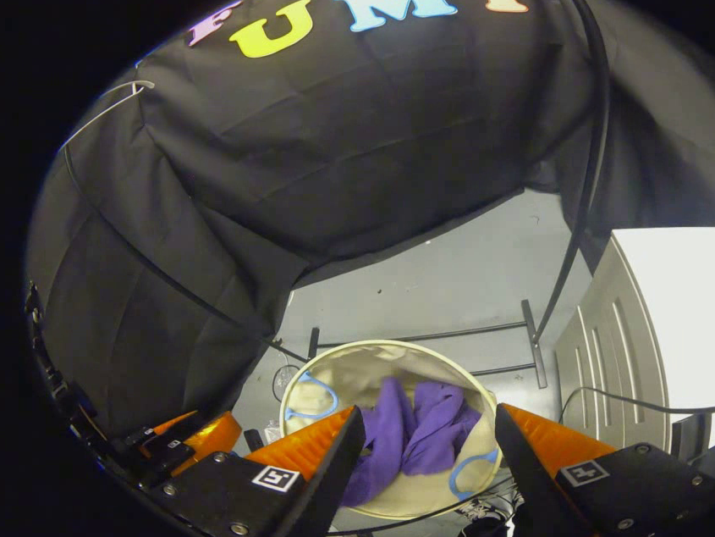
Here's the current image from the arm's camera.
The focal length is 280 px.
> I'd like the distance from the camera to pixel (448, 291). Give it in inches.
37 inches
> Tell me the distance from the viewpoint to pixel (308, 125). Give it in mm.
798 millimetres
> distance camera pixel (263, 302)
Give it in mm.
1276 millimetres
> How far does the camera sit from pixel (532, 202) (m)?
1.00 metres
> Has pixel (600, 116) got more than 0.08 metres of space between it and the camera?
yes
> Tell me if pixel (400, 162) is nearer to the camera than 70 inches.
yes
